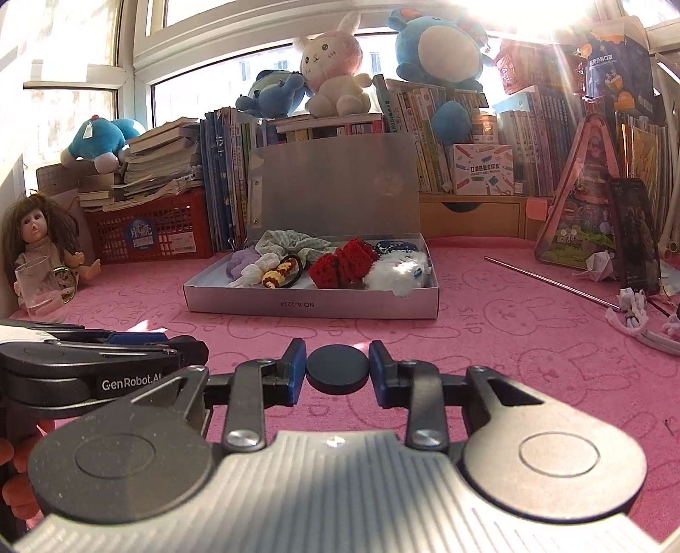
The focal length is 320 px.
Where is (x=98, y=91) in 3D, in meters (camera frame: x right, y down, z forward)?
(-0.699, -0.528, 0.615)

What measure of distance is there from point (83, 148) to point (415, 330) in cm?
77.3

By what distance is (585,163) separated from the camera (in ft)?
1.112

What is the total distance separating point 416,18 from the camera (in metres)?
0.501

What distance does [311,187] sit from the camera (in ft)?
1.824

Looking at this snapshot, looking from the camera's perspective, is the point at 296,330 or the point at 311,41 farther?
the point at 311,41

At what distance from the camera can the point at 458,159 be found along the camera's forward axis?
51.7 cm

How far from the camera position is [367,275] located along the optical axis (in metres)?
0.373

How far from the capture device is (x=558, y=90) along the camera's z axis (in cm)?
45.1

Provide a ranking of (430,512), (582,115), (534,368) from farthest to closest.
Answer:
1. (582,115)
2. (534,368)
3. (430,512)

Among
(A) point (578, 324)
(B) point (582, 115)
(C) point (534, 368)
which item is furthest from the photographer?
(B) point (582, 115)

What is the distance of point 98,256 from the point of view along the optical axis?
65.5cm

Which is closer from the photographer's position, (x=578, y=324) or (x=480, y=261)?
(x=578, y=324)

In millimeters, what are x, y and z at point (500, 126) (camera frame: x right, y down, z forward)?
(314, -277, 504)

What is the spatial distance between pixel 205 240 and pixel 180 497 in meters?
0.621

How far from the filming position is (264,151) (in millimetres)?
566

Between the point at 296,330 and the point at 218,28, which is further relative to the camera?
the point at 218,28

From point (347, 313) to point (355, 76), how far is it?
50.3cm

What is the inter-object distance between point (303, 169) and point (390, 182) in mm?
160

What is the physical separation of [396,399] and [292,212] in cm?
50.2

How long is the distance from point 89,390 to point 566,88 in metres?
0.797

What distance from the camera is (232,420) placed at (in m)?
0.063

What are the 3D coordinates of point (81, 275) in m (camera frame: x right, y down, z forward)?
(-0.505, 0.007, 0.477)
